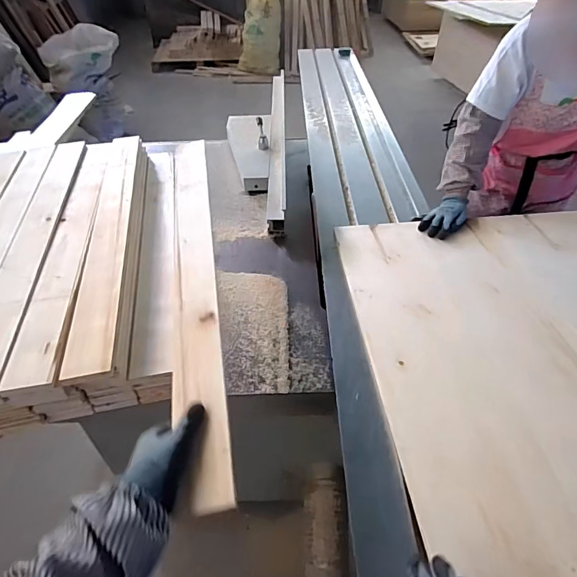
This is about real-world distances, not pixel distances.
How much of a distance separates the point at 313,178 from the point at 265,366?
0.642 meters

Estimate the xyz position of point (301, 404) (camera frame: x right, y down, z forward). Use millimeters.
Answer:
(40, 346, 1294)

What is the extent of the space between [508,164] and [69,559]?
1.302m

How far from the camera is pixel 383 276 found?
89.1 centimetres

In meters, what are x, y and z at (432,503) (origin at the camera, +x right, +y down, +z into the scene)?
(0.192, 0.283, 0.581)

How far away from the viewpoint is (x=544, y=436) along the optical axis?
63.6cm

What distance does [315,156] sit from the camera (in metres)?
1.284

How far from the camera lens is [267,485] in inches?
48.69

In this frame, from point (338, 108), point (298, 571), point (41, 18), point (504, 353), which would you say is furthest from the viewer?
point (41, 18)

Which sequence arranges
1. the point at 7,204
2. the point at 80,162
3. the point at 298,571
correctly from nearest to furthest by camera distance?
the point at 7,204, the point at 80,162, the point at 298,571

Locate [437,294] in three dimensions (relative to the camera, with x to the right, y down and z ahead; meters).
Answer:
(0.299, 0.009, 0.843)

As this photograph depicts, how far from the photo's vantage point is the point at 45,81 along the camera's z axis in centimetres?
210.6

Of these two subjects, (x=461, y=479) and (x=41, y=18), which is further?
(x=41, y=18)

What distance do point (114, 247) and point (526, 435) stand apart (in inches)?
29.50

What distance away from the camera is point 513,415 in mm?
665

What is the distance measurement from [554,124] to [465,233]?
0.388 metres

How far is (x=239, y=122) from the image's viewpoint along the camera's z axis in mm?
1305

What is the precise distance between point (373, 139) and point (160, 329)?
100.0cm

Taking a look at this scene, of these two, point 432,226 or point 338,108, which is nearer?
point 432,226

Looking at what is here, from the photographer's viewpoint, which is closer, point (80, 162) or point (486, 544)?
point (486, 544)

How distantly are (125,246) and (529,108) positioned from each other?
3.312 feet

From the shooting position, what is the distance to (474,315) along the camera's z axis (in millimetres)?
800

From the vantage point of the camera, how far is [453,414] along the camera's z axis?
2.214ft
